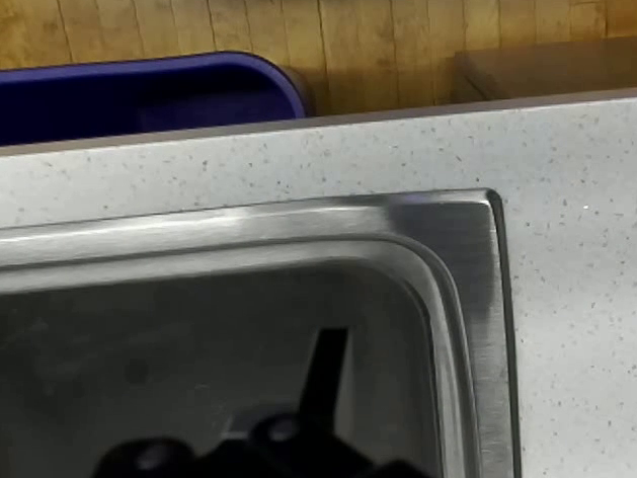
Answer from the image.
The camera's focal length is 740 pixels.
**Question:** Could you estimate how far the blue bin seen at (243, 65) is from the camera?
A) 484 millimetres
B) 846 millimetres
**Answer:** B) 846 millimetres

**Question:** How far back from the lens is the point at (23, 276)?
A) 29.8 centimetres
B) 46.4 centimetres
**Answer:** B) 46.4 centimetres

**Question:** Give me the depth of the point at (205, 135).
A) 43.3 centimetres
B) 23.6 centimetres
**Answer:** A) 43.3 centimetres

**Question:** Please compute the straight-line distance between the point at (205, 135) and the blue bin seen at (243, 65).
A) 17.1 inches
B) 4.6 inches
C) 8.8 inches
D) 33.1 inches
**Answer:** A) 17.1 inches

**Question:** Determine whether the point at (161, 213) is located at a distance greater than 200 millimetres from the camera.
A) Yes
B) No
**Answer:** A) Yes

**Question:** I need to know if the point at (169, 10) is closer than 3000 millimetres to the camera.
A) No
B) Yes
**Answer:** B) Yes

